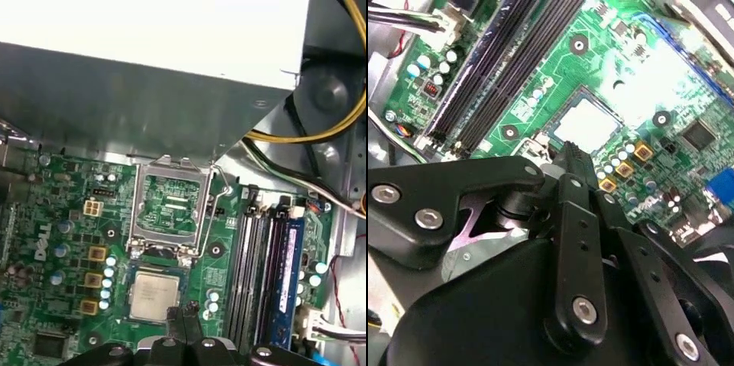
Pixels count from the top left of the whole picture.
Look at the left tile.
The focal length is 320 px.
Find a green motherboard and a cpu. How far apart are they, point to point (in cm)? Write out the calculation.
Green motherboard: at (68, 265), depth ≈ 22.3 cm
Cpu: at (153, 295), depth ≈ 21.8 cm
Gap in the image plane ≈ 6.3 cm
Depth gap = 22.3 − 21.8 = 0.5 cm
Straight-line distance = √(gap in the image plane² + depth gap²) = √(6.3² + 0.5²) = 6.3 cm
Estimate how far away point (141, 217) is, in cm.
22.7
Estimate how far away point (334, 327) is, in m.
0.19
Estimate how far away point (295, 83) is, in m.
0.09
